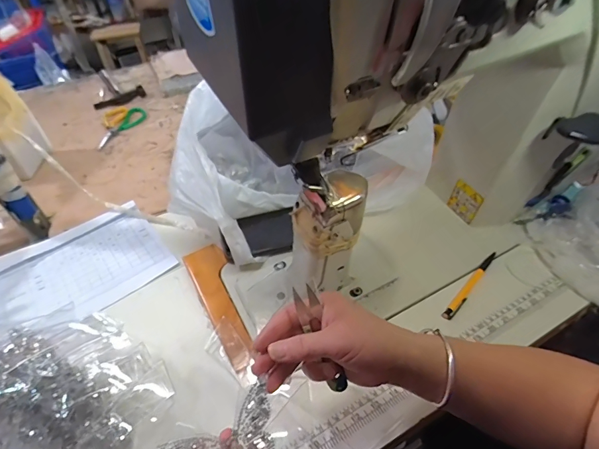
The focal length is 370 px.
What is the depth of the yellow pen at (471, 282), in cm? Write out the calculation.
Edges: (495, 252), (444, 318)
Physical size across the line of sight ≈ 11.4 cm
Apparent size = √((495 - 444)² + (318 - 252)²) = 83 px
Depth = focal length × physical size / apparent size = 370 × 11.4 / 83 = 50.8 cm
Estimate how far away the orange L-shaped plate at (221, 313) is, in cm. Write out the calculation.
Edges: (194, 251), (245, 367)
Physical size across the line of sight ≈ 17.0 cm
Apparent size = √((245 - 194)² + (367 - 251)²) = 127 px
Depth = focal length × physical size / apparent size = 370 × 17.0 / 127 = 49.5 cm
